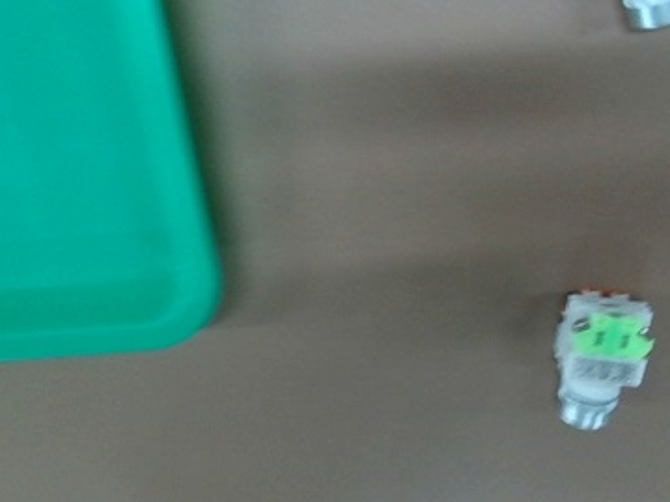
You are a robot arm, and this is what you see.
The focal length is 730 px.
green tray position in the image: [15, 338]
